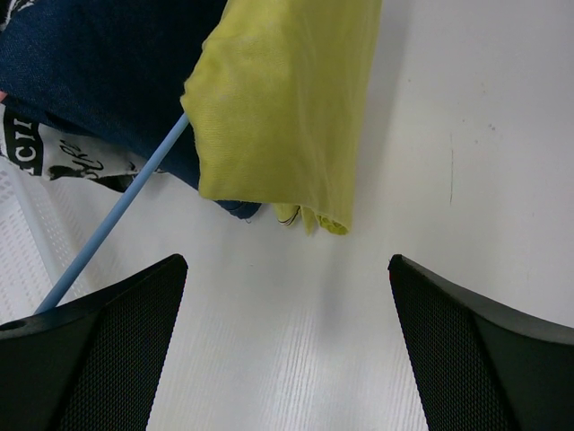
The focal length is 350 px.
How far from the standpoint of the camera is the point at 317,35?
18.0 cm

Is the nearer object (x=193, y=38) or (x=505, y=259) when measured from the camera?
(x=193, y=38)

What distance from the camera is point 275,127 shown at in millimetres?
148

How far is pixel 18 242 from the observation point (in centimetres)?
48.9

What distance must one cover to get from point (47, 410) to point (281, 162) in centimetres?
11.5

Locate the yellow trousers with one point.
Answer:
(287,109)

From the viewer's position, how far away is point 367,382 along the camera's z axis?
0.368 m

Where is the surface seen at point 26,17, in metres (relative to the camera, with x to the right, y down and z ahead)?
(-0.129, -0.096, 0.174)

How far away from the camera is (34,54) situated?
0.579 ft

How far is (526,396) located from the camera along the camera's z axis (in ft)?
0.208

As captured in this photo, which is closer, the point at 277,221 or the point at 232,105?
the point at 232,105

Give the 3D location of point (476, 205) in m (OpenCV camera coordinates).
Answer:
(0.221, -0.009, 0.406)

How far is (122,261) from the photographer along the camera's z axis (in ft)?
1.519

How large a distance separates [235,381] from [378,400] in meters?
0.156

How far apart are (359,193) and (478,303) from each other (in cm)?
34.8

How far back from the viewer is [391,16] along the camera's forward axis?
512mm

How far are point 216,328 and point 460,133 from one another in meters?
0.384

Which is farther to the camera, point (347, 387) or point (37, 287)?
point (37, 287)
